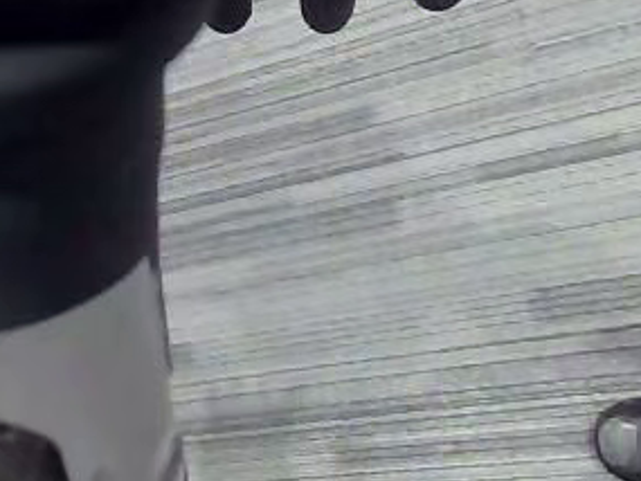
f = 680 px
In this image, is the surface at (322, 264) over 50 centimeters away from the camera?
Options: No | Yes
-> Yes
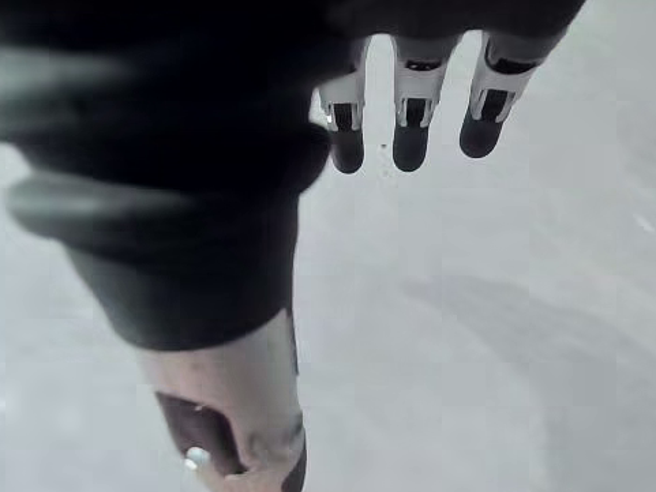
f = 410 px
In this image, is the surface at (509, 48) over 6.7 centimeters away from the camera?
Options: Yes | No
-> Yes
